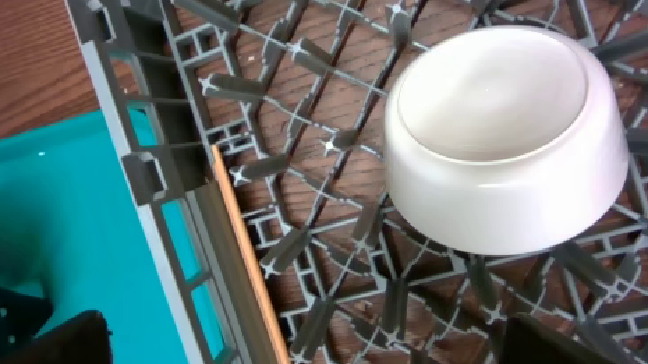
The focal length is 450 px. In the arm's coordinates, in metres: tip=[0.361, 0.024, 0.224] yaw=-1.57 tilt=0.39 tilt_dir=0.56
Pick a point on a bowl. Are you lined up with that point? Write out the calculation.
Bowl: at (506, 180)
Spot straight below the gripper: (374, 188)
Offset right in the image: about 0.061 m
Offset up in the image: about 0.022 m
Image right, in the arm's axes = (cos(yaw), sin(yaw)) = (cos(-1.57), sin(-1.57)) = (0.001, -1.000)
Image up, in the arm's axes = (-sin(yaw), cos(yaw)) = (1.000, 0.001)
Move = offset right * image right + offset up * image up = 0.061 * (0.001, -1.000) + 0.022 * (1.000, 0.001) = (0.022, -0.061) m
Target = tip + move = (0.361, 0.024) + (0.022, -0.061) = (0.383, -0.037) m
Distance to move = sqrt(0.022^2 + (-0.061)^2) = 0.065 m
Lined up (within 0.02 m)? 0.065 >= 0.02, so no
